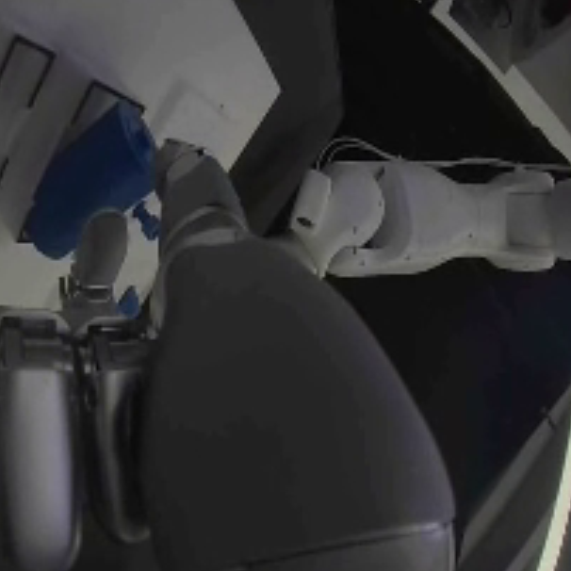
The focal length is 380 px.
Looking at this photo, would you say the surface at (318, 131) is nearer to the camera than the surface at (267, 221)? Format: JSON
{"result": true}
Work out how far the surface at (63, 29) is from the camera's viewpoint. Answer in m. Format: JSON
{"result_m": 0.11}
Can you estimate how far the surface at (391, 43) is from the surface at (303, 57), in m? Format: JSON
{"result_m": 1.06}
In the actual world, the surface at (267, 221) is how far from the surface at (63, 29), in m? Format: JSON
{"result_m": 0.56}
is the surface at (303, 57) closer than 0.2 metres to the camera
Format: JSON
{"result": false}
